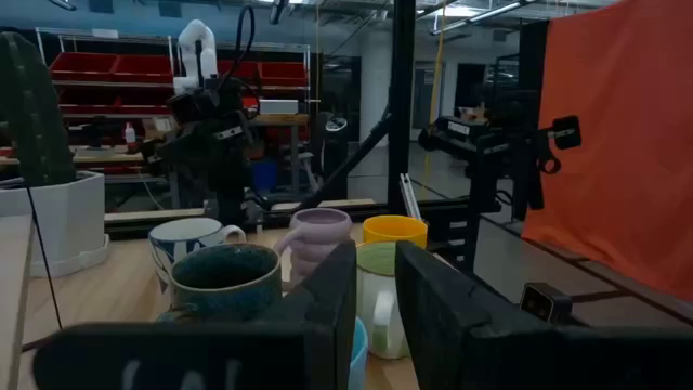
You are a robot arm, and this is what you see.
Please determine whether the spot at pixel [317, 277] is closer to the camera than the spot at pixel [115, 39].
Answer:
yes
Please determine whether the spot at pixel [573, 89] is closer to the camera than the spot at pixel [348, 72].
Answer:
yes
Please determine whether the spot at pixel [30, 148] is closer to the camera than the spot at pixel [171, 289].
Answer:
no
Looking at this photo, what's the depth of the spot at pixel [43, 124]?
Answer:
roughly 513 millimeters
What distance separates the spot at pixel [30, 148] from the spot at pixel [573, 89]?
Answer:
roughly 2722 millimeters
